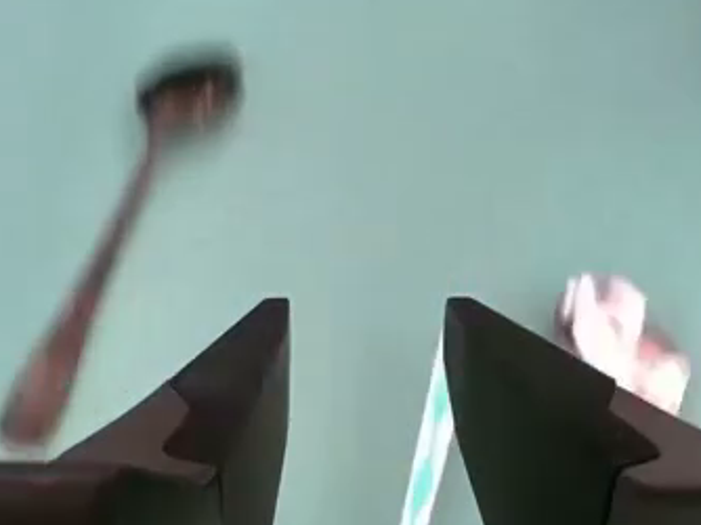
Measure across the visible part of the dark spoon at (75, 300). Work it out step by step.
Real size ≈ 19.3 cm
Opposite edges: (1, 434), (213, 52)
Size in pixels = √((213 - 1)² + (434 - 52)²) = 437 px
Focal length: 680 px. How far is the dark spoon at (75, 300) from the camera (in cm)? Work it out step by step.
Depth = focal length · real size / size in pixels = 680 · 19.3 / 437 = 30.0 cm
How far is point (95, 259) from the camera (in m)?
0.28
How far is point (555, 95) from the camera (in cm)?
30.5
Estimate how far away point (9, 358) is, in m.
0.26
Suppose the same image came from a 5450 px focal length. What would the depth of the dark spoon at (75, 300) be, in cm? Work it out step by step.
Depth = focal length · real size / size in pixels = 5450 · 19.3 / 437 = 240.7 cm
